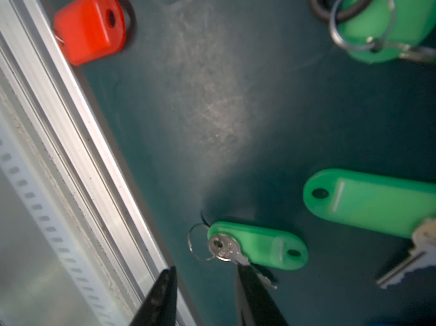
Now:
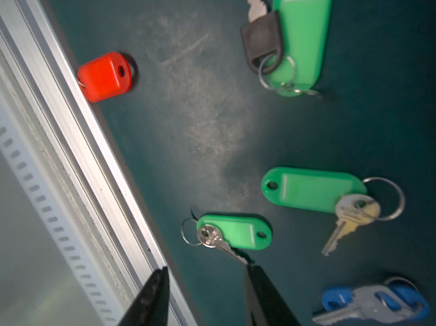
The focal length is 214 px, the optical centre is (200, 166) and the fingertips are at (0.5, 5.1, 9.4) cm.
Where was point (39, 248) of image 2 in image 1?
[25, 234]
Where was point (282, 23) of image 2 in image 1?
out of view
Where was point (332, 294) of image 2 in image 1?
out of view
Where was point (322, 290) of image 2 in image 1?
out of view
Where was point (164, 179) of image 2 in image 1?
[168, 172]
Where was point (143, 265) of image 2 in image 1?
[140, 266]
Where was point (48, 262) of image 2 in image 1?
[35, 249]
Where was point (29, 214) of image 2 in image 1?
[10, 198]
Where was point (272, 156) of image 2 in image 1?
[324, 152]
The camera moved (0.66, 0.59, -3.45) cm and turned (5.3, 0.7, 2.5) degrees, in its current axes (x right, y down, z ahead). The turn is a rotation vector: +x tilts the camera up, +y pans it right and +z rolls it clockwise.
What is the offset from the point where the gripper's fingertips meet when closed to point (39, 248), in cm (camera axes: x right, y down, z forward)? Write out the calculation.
In image 1: (25, 234)
Lens distortion: small
Without the rotation = (25, 234) rotated by (-5.3, -0.7, -2.5) degrees = (18, 265)
Shift in x = 18 - 39 = -21 px
Pixels from centre = 18 - 200 = -182 px
Depth = (focal length · move right - pixels from centre · move ahead) / shift = (214 · 0.66 - (-182) · (-3.45)) / (-21) = (141.24 - 627.9) / (-21) = -486.66 / (-21) = 23.2 cm
Right of the camera ≈ -17.5 cm
Down from the camera ≈ 8.3 cm
From the fingertips = (right, down, depth) - fingertips = (-17.5, 8.3, 23.2) - (0.5, 5.1, 9.4) = (-18.0, 3.2, 13.8) cm
Between the fingers? no
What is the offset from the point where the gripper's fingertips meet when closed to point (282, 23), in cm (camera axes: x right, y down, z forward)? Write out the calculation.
In image 1: out of view, so can't triangulate
Estimated depth ≈ 9.3 cm
Right of the camera ≈ 3.6 cm
Down from the camera ≈ -5.8 cm
From the fingertips = (right, down, depth) - fingertips = (3.6, -5.8, 9.3) - (0.5, 5.1, 9.4) = (3.1, -10.9, -0.1) cm
Between the fingers? no
